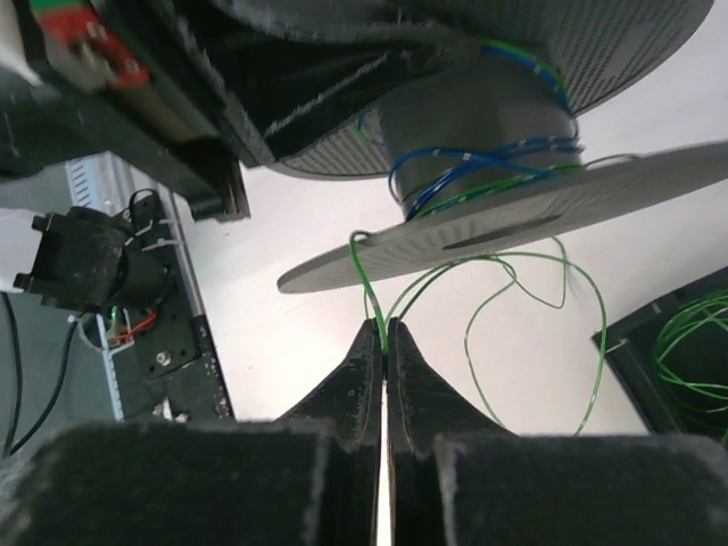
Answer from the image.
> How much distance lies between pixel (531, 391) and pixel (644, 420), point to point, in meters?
The distance is about 0.086 m.
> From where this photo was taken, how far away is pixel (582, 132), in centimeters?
Depth: 42.4 cm.
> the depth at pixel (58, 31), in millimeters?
Pixel (58, 31) sits about 73 mm away.
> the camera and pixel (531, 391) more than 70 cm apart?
No
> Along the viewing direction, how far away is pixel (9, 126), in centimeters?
About 10.7 cm from the camera.
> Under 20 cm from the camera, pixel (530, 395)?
No
